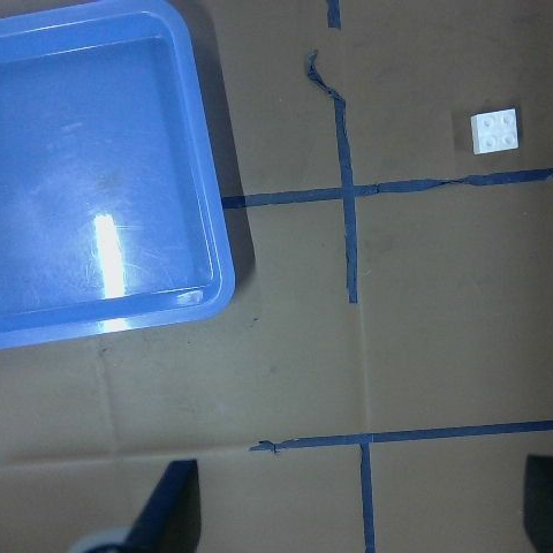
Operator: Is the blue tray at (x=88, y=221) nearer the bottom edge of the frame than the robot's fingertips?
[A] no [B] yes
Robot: A
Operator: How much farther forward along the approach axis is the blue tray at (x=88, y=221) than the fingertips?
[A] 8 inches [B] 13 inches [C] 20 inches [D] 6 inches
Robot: B
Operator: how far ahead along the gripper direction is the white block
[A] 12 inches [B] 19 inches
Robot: A
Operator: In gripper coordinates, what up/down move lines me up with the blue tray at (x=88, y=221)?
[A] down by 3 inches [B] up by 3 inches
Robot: B
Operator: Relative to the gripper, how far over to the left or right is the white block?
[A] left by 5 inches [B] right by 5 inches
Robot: B
